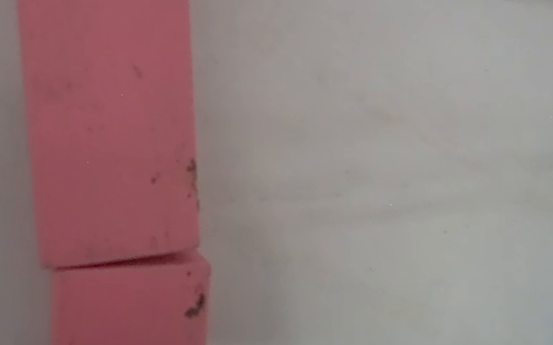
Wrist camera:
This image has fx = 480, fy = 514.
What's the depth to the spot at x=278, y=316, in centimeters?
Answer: 11.0 centimeters
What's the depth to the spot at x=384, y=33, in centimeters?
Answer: 11.4 centimeters
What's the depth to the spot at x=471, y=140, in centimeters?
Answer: 12.8 centimeters
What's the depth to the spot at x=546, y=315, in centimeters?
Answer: 14.8 centimeters
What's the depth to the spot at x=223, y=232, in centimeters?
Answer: 10.2 centimeters
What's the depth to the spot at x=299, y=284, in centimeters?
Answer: 11.2 centimeters
